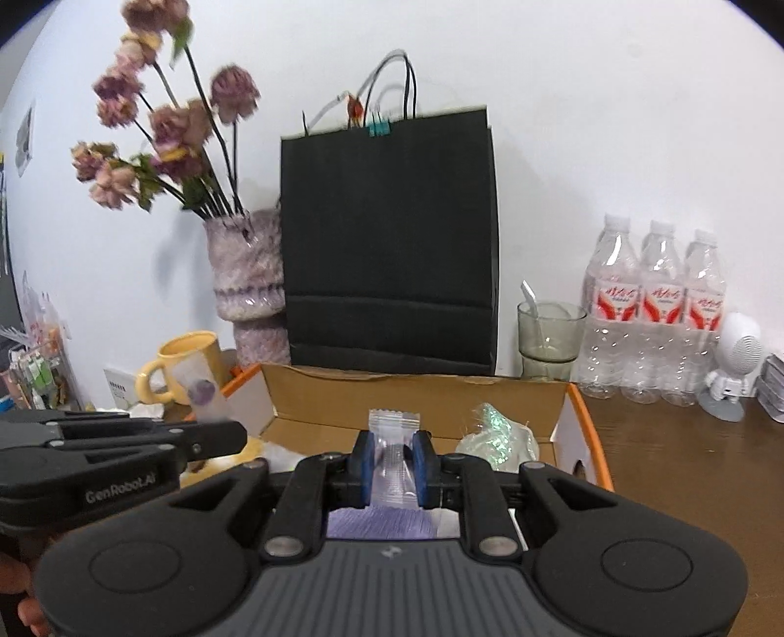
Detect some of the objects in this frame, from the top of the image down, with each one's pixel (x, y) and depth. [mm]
1. dried pink flower: [235, 93], 294 mm
2. dried pink flower: [172, 128], 293 mm
3. dried pink flower: [180, 164], 330 mm
4. dried pink flower: [112, 187], 333 mm
5. black paper bag: [389, 241], 375 mm
6. clear plastic bottle: [610, 287], 356 mm
7. clear plastic bottle: [653, 346], 365 mm
8. yellow mug: [171, 353], 469 mm
9. cardboard box: [305, 411], 399 mm

